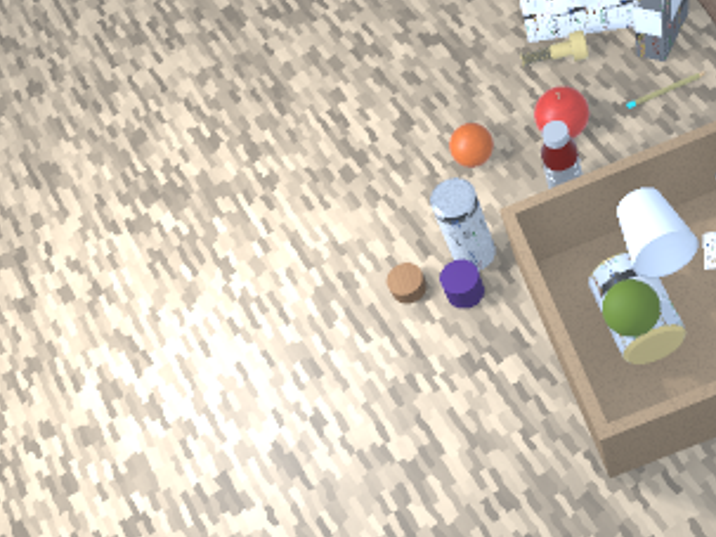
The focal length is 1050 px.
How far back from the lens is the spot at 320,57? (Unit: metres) Approximately 1.545 m
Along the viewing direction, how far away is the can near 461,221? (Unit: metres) Approximately 1.195 m
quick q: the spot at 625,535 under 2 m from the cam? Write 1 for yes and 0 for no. 1
